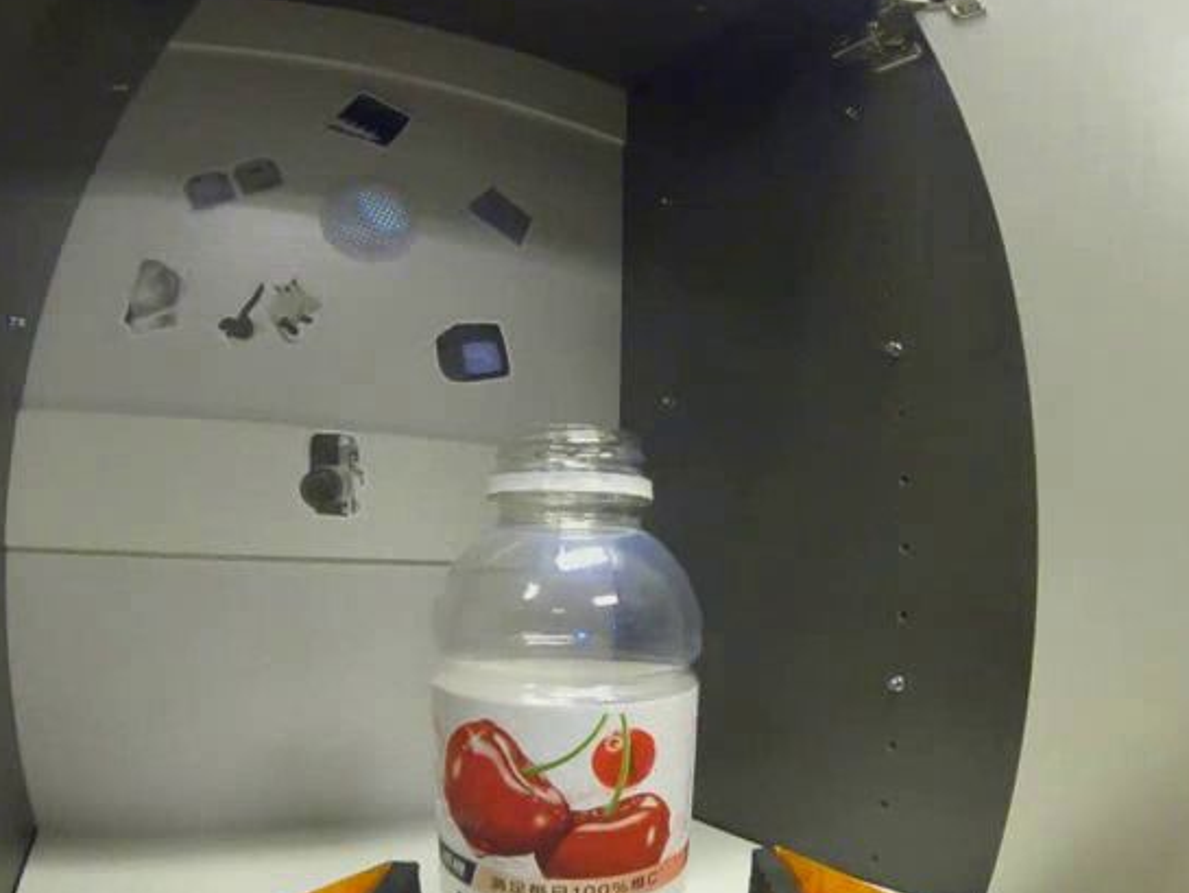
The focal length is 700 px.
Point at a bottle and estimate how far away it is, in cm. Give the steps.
Pixel: (570, 614)
Opposite edges: (439, 751), (692, 759)
Span in pixels = √((692 - 439)² + (759 - 751)²) = 253 px
Actual span ≈ 5.8 cm
Depth = focal length · actual span / span in pixels = 700 · 5.8 / 253 = 16.0 cm
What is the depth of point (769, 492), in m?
0.362
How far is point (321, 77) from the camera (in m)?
0.348
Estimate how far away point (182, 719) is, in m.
0.319
